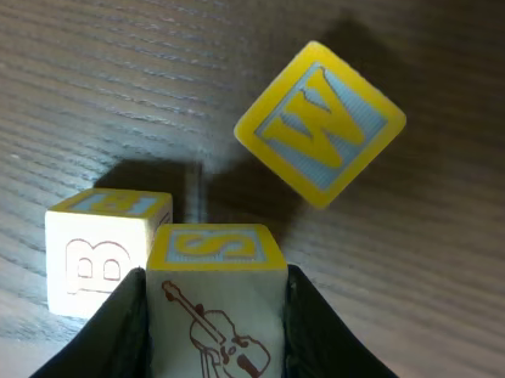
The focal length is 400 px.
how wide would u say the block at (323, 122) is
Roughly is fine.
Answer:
around 1 inch
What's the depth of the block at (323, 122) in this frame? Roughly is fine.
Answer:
around 4 inches
